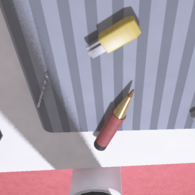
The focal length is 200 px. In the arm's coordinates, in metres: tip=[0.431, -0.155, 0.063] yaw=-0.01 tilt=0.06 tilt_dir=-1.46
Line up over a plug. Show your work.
Plug: at (114, 37)
Spot straight below the gripper: (110, 25)
Offset right in the image ≈ 0.003 m
Offset up in the image ≈ -0.005 m
Image right, in the arm's axes = (cos(yaw), sin(yaw)) = (cos(-0.01), sin(-0.01)) = (1.000, -0.010)
Image up, in the arm's axes = (-sin(yaw), cos(yaw)) = (0.010, 1.000)
Move = offset right × image right + offset up × image up = 0.003 × (1.000, -0.010) + (-0.005) × (0.010, 1.000) = (0.003, -0.005) m
Target = tip + move = (0.431, -0.155) + (0.003, -0.005) = (0.434, -0.160) m
Distance to move = √(0.003² + (-0.005)²) = 0.006 m
Lined up already (within 0.02 m)? 0.006 < 0.02, so yes
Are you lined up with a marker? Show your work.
Marker: at (113, 123)
Spot straight below the gripper: (110, 25)
Offset right in the image ≈ 0.001 m
Offset up in the image ≈ -0.108 m
Image right, in the arm's axes = (cos(yaw), sin(yaw)) = (cos(-0.01), sin(-0.01)) = (1.000, -0.010)
Image up, in the arm's axes = (-sin(yaw), cos(yaw)) = (0.010, 1.000)
Move = offset right × image right + offset up × image up = 0.001 × (1.000, -0.010) + (-0.108) × (0.010, 1.000) = (0.000, -0.108) m
Target = tip + move = (0.431, -0.155) + (0.000, -0.108) = (0.431, -0.263) m
Distance to move = √(0.000² + (-0.108)²) = 0.108 m
Lined up (within 0.02 m)? 0.108 ≥ 0.02, so no
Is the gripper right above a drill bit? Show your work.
Drill bit: at (43, 90)
Spot straight below the gripper: (110, 25)
Offset right in the image ≈ -0.072 m
Offset up in the image ≈ -0.070 m
Image right, in the arm's axes = (cos(yaw), sin(yaw)) = (cos(-0.01), sin(-0.01)) = (1.000, -0.010)
Image up, in the arm's axes = (-sin(yaw), cos(yaw)) = (0.010, 1.000)
Move = offset right × image right + offset up × image up = -0.072 × (1.000, -0.010) + (-0.070) × (0.010, 1.000) = (-0.073, -0.069) m
Target = tip + move = (0.431, -0.155) + (-0.073, -0.069) = (0.358, -0.224) m
Distance to move = √((-0.073)² + (-0.069)²) = 0.100 m
Lined up (within 0.02 m)? 0.100 ≥ 0.02, so no
